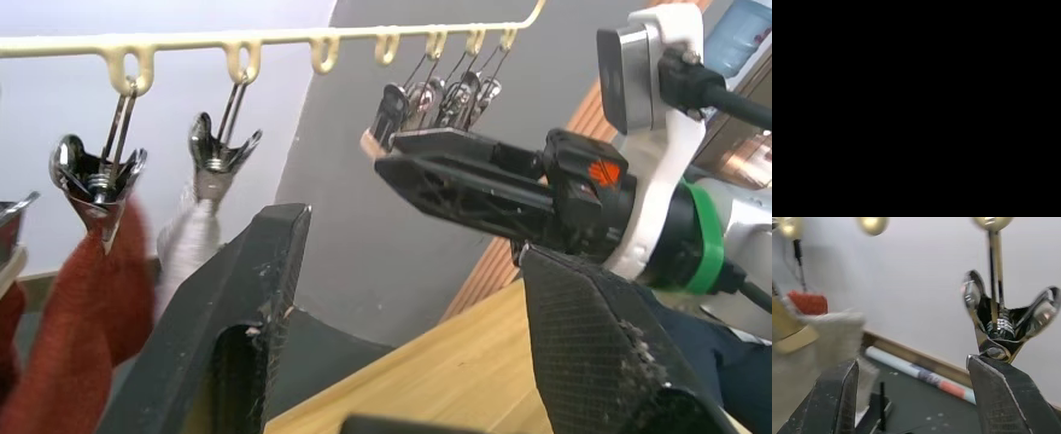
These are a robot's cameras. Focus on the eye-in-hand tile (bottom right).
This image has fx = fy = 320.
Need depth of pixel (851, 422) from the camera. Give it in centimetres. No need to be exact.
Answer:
about 8cm
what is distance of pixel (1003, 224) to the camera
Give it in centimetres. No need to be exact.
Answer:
about 10cm
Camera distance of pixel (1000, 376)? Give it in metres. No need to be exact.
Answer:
about 0.08m
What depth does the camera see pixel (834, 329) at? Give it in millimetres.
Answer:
about 177mm
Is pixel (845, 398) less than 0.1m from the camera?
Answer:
yes
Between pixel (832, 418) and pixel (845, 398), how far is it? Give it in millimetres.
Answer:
about 9mm
